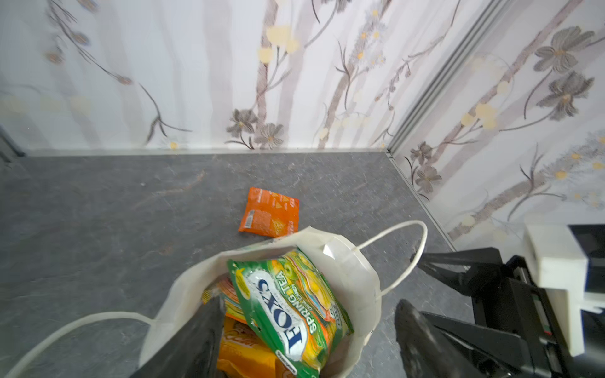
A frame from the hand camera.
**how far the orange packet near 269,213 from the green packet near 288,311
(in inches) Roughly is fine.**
roughly 14 in

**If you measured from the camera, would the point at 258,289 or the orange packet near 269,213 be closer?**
the point at 258,289

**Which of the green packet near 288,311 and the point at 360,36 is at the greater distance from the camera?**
the point at 360,36

